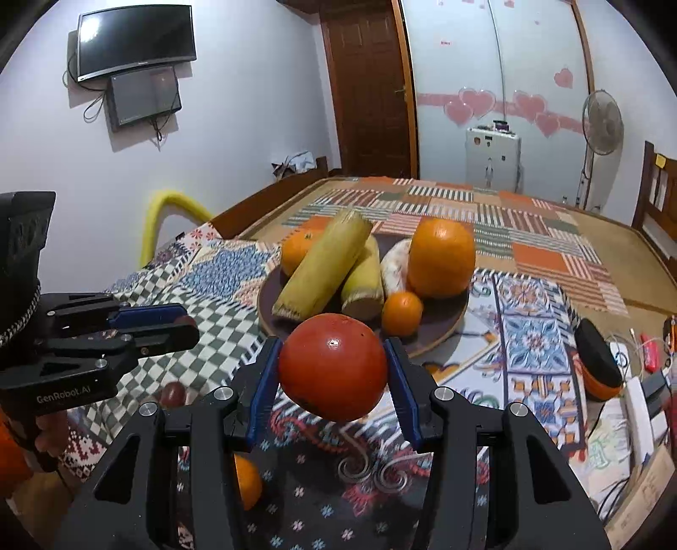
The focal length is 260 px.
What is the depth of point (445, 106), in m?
1.49
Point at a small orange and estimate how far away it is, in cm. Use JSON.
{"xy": [248, 482], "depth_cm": 10.2}
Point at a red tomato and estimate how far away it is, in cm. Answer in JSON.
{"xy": [333, 366], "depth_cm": 9.1}
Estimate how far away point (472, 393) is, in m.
0.15
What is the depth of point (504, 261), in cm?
57.6
